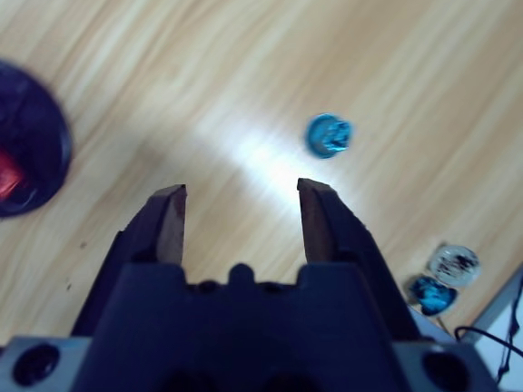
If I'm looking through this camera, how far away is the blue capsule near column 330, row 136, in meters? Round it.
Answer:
Roughly 0.20 meters.
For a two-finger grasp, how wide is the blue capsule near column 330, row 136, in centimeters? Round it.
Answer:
Roughly 3 centimeters.
